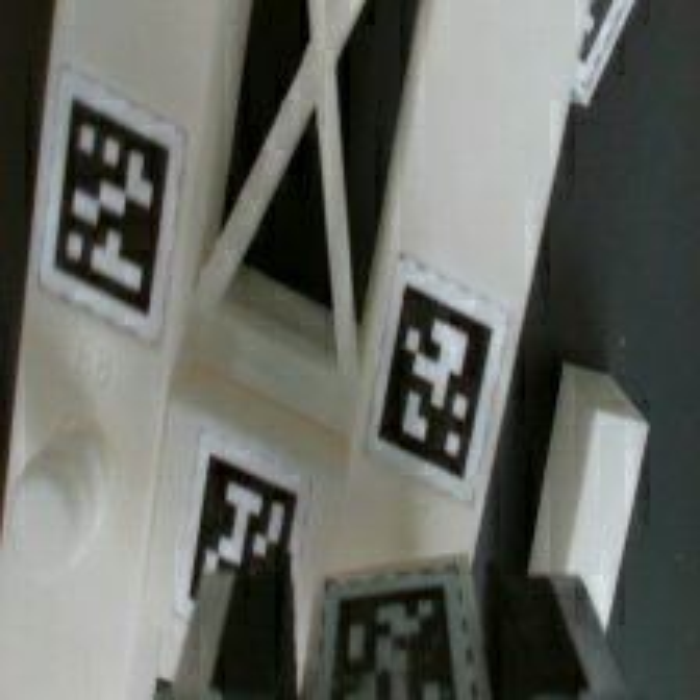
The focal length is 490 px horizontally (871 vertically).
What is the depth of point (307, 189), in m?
0.194
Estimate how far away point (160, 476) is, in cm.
14.3
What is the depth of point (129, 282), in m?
0.136
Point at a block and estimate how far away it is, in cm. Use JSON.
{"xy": [598, 439], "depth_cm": 18.2}
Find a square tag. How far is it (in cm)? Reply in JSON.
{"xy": [114, 179], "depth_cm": 13.3}
